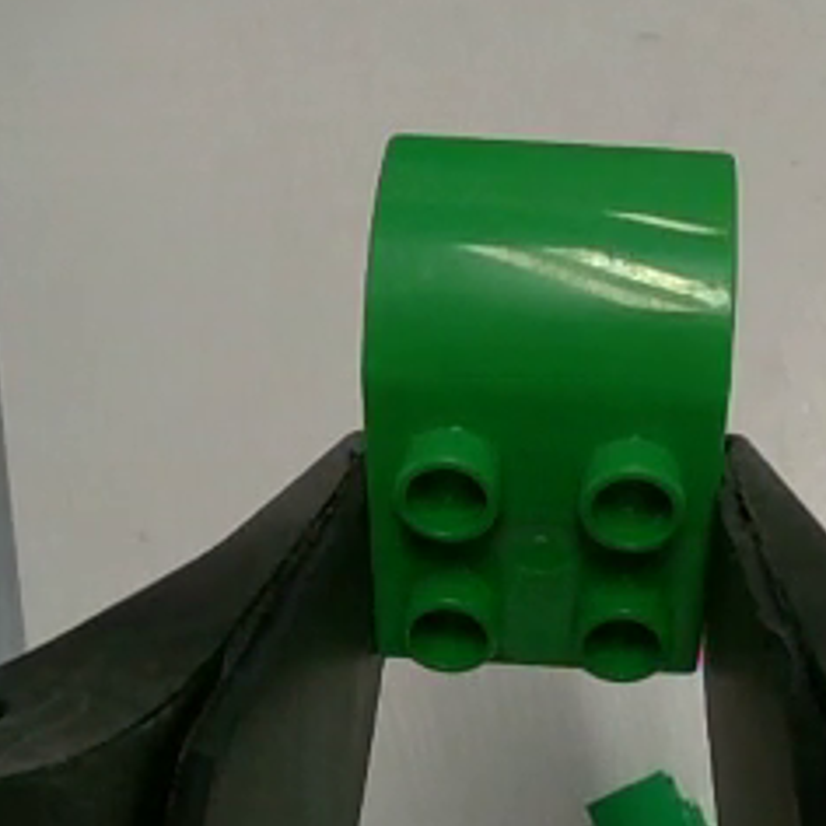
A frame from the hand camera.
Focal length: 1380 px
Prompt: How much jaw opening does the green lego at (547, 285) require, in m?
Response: ~0.031 m.

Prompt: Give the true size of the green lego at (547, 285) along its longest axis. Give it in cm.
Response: ~5.0 cm.

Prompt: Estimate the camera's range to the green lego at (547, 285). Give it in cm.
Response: ~11.6 cm.

